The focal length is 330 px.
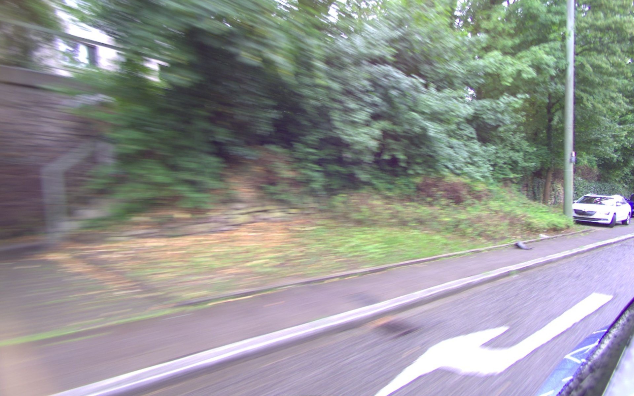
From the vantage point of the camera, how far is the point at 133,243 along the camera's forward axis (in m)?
5.83

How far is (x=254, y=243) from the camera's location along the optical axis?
6277mm

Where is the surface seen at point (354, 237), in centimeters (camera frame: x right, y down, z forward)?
(94, 93, 734)

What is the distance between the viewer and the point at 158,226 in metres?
6.24

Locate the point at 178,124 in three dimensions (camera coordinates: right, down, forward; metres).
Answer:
(-2.47, -1.23, 6.02)

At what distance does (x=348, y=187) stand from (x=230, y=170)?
3.50 m

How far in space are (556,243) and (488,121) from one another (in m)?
5.35

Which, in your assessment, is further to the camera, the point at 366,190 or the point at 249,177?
the point at 366,190

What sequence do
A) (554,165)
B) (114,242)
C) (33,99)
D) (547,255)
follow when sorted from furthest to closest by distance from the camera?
(554,165), (547,255), (33,99), (114,242)

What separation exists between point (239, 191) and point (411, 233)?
428 cm

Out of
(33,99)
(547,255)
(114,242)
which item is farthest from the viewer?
(547,255)

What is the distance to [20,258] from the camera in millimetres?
5523

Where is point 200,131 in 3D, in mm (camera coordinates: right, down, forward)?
(-2125, -1141, 6187)

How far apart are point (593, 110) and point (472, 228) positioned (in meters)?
10.9

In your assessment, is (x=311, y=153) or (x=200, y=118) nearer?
(x=200, y=118)

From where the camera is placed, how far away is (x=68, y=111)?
6015 mm

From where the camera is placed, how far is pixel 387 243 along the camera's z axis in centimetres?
712

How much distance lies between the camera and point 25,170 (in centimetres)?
667

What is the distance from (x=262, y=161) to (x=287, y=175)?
0.71 m

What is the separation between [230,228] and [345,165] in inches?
143

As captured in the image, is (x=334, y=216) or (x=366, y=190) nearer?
(x=334, y=216)

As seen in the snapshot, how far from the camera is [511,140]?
1503cm

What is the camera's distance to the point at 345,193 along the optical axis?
342 inches
